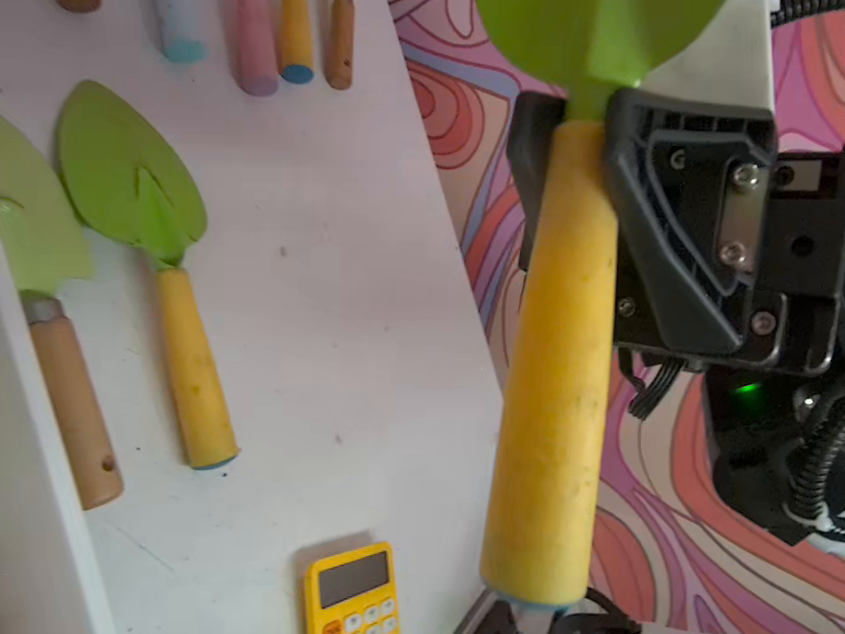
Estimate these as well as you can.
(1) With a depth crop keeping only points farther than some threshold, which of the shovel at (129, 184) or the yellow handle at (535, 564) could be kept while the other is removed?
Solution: The shovel.
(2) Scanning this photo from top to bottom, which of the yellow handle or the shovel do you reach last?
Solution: The yellow handle.
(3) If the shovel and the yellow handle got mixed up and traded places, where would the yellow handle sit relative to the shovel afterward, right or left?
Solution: Left.
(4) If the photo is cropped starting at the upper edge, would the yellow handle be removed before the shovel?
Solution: No.
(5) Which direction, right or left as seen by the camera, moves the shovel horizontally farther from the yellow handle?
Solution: Left.
